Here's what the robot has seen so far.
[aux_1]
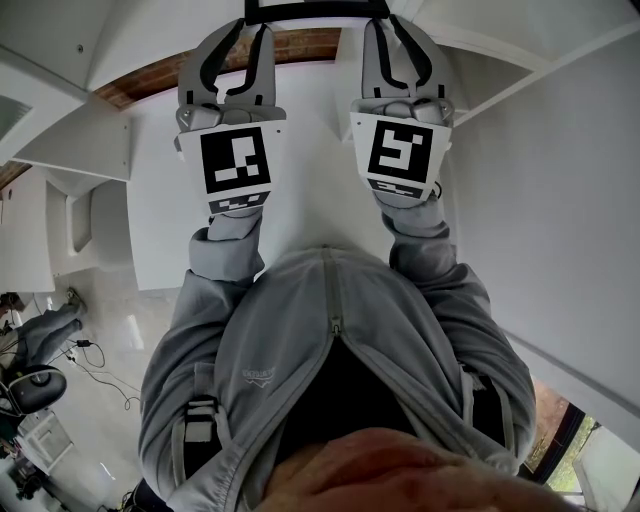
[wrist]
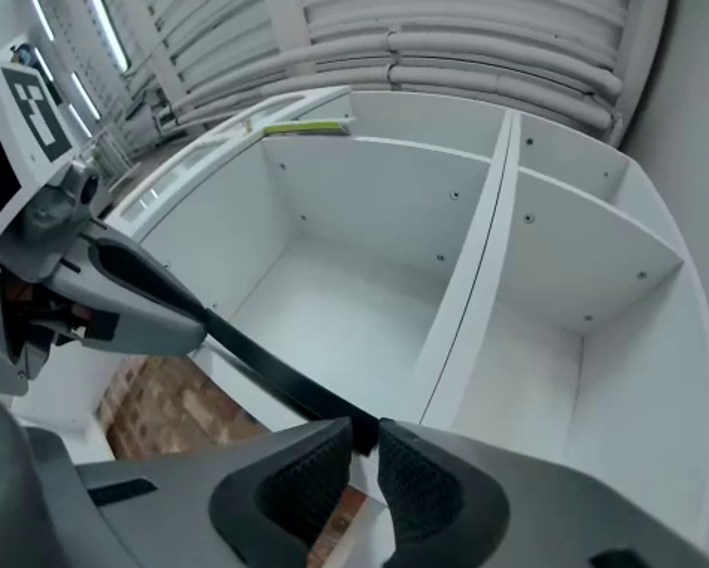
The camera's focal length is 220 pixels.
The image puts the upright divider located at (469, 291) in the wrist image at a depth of 5in.
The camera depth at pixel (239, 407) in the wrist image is 16in.
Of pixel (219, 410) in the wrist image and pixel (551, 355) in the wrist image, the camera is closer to pixel (551, 355) in the wrist image.
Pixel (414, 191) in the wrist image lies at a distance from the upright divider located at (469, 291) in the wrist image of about 9in.
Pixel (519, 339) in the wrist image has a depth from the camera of 13in.
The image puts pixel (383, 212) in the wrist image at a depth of 15in.
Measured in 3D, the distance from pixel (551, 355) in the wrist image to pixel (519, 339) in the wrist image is 3in.
